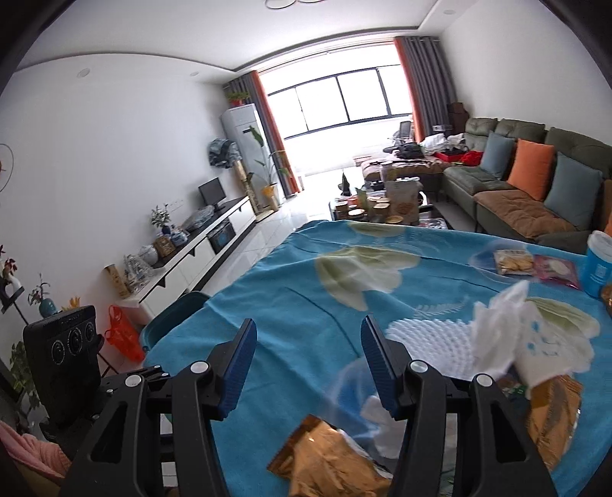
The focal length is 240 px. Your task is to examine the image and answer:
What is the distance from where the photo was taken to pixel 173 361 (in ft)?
0.867

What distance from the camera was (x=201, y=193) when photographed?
247.3cm

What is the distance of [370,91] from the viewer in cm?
368.2

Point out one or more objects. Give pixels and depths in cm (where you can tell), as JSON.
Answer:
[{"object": "blue cloth", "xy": [275, 290], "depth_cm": 35.1}, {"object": "snack packet", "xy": [513, 262]}, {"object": "pink packet", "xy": [556, 271]}, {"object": "blue cup", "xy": [599, 263]}]

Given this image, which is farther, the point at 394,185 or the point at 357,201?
the point at 357,201

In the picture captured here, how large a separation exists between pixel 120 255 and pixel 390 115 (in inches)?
196.78

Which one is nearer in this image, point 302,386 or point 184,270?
point 302,386

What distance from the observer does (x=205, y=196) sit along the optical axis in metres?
2.516

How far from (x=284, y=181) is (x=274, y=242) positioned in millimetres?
1663

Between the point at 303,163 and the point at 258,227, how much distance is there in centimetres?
247.4

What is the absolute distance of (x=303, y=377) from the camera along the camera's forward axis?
0.210 metres

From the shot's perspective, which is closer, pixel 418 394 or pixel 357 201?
pixel 418 394

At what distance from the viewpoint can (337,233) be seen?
0.456 meters

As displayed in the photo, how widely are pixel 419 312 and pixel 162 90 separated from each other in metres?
3.235

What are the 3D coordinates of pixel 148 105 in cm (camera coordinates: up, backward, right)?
(173.6, -166.2, -173.4)

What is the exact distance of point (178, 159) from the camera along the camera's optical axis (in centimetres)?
219.3

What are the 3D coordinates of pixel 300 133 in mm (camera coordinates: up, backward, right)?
(2781, -4422, -151)

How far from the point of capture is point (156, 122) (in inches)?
71.47
